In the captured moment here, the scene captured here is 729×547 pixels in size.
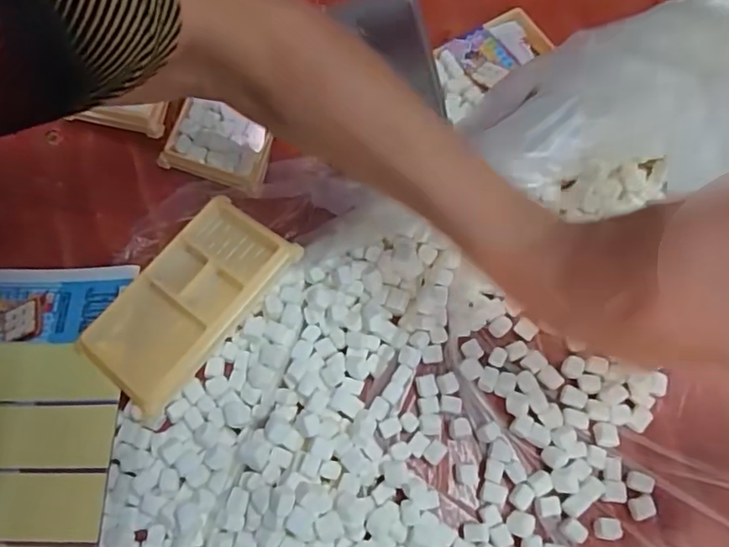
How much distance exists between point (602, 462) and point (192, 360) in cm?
25.9

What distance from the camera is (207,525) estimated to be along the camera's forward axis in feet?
1.09

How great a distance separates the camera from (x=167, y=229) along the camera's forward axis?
0.40 m

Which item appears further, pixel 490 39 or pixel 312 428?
pixel 490 39

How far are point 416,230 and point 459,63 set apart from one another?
0.518ft

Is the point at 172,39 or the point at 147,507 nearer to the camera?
the point at 172,39

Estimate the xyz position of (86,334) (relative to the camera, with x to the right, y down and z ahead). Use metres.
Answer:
(-0.175, 0.039, 0.359)

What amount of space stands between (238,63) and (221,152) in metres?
0.15

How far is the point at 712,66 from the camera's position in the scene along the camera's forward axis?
31.9 cm

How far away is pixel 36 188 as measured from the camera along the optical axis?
421mm

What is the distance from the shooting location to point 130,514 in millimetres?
336

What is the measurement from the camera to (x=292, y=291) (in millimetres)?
376

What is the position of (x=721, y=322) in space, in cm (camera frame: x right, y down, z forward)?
(12.7, 1.7, 20.9)

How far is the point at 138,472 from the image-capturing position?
1.110ft

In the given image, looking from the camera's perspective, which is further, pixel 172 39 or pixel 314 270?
pixel 314 270

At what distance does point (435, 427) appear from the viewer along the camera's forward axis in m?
0.36

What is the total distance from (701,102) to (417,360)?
0.22 m

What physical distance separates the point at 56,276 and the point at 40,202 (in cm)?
6.7

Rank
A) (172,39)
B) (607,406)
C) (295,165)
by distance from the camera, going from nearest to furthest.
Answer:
(172,39), (607,406), (295,165)

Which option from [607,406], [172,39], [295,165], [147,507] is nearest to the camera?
[172,39]

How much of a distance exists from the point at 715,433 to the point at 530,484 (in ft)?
0.42

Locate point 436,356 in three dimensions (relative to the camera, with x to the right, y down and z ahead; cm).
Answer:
(4.7, 5.4, 37.7)

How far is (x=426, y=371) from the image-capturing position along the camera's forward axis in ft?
1.24
